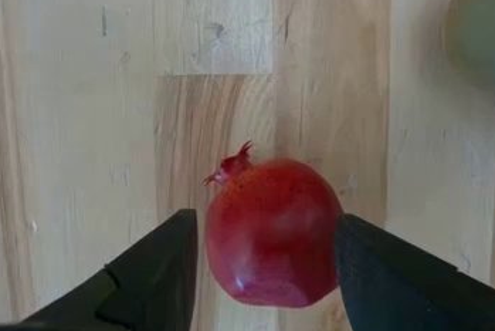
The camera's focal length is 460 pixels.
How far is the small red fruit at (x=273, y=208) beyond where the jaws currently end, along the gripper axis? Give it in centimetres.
Around 2.2 cm.
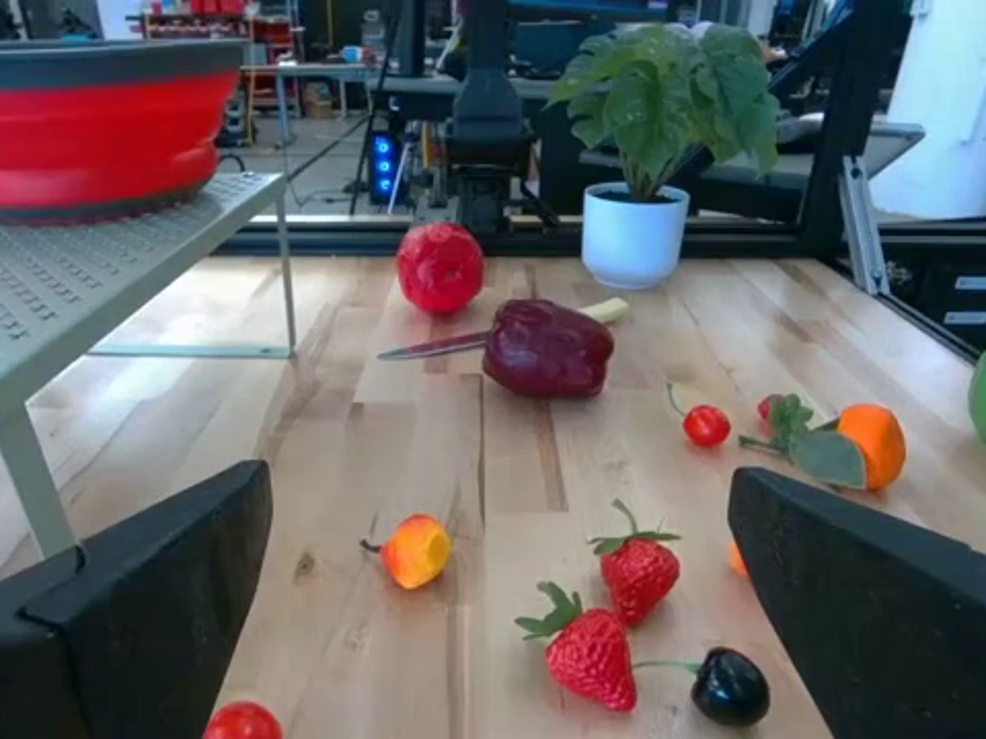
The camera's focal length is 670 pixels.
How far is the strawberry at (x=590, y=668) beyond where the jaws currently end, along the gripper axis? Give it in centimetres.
Around 9.0 cm.
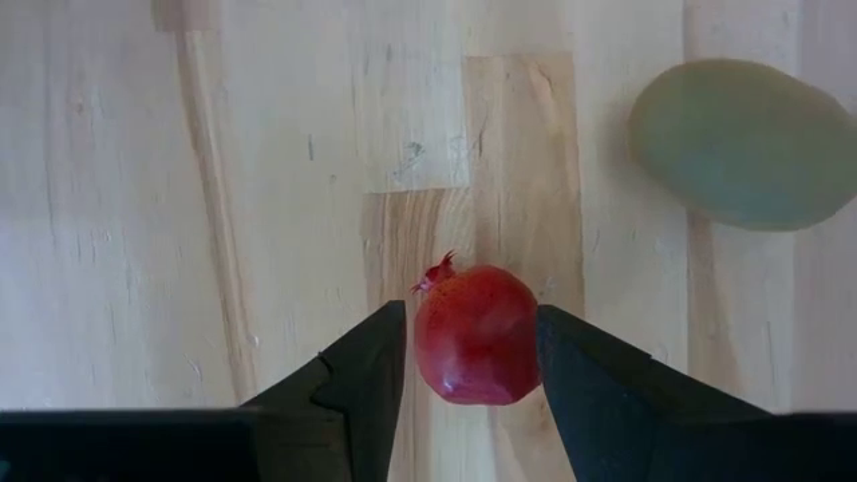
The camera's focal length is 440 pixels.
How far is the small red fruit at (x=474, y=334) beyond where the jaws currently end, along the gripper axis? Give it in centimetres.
Around 1.8 cm.
